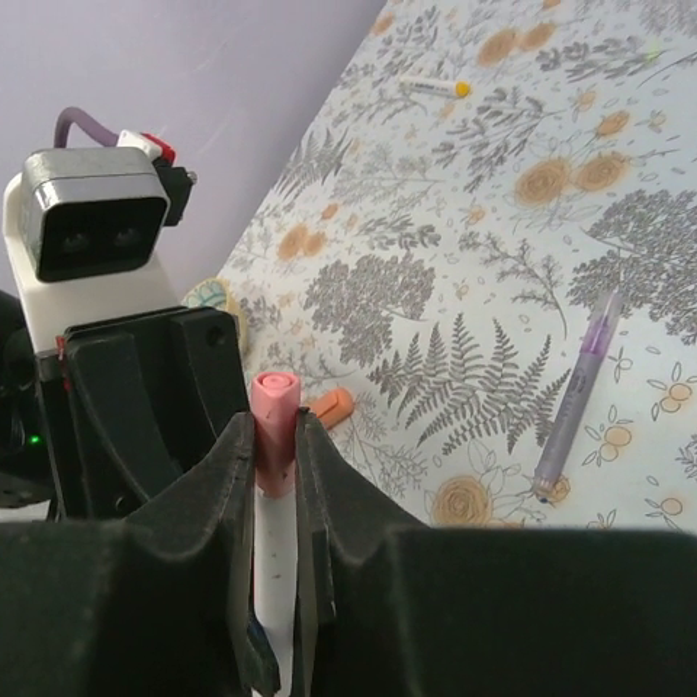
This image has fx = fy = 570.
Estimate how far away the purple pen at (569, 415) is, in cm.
32.8
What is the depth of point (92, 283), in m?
0.21
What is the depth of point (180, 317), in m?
0.21
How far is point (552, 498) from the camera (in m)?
0.31
